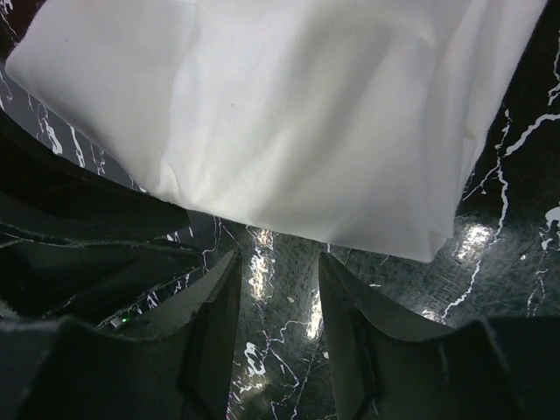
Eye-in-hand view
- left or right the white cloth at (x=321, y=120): Right
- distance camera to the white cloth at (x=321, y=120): 10.9 cm
